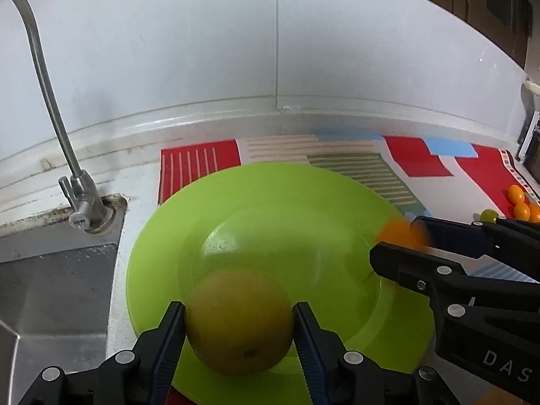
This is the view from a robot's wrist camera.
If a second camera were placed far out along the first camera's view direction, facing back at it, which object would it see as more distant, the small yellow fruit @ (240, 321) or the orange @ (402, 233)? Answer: The small yellow fruit
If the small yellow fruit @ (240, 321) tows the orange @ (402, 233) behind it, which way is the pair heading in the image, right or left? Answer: Left
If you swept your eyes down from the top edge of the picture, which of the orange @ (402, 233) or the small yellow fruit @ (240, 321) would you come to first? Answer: The orange
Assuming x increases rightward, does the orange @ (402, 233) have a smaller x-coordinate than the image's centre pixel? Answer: No
